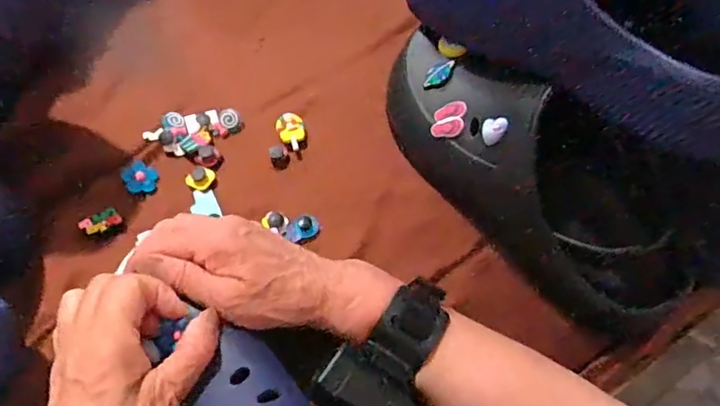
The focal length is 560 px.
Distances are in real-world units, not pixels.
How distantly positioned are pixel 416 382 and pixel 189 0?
398mm

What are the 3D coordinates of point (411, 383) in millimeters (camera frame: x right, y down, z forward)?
(31, 108, 335)

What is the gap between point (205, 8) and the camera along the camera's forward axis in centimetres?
52.1

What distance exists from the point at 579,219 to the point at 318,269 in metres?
0.174

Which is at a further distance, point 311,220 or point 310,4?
point 310,4

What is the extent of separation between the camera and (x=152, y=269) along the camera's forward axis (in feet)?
1.074

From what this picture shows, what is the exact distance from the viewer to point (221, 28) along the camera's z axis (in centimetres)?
51.5

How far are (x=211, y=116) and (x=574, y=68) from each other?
10.88 inches

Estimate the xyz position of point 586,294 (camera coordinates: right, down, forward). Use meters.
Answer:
(0.154, 0.062, 0.379)

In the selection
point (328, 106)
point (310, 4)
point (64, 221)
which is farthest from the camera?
point (310, 4)

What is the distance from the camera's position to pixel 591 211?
36.0 centimetres

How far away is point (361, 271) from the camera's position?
0.357m

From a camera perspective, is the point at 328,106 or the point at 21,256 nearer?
the point at 21,256

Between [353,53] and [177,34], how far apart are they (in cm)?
16.1

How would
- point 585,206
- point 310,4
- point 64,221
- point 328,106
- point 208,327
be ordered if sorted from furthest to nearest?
point 310,4 → point 328,106 → point 64,221 → point 585,206 → point 208,327

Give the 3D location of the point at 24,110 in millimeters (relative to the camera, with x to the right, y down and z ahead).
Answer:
(-252, -70, 421)

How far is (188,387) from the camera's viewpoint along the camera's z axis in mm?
289

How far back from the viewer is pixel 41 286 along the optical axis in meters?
0.384

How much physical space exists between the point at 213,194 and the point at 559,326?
27.1 centimetres

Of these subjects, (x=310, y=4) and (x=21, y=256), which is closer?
(x=21, y=256)

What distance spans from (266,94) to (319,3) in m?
0.114

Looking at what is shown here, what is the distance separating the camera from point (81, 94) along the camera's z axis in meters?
0.457

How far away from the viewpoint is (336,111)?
47.6 centimetres
